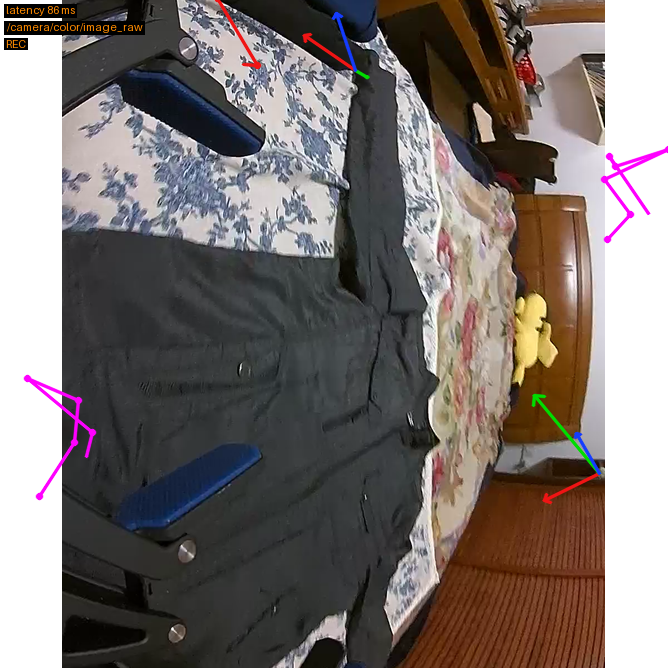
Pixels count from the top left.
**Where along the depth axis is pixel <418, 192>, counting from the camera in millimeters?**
612 mm

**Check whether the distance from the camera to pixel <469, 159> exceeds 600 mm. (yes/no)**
Yes

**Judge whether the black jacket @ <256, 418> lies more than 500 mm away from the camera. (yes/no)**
No

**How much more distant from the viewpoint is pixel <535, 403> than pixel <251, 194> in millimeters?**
1410 mm

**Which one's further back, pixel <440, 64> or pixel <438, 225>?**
Pixel <440, 64>

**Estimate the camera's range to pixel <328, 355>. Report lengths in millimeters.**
387 mm

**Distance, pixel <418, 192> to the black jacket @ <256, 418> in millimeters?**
525 mm

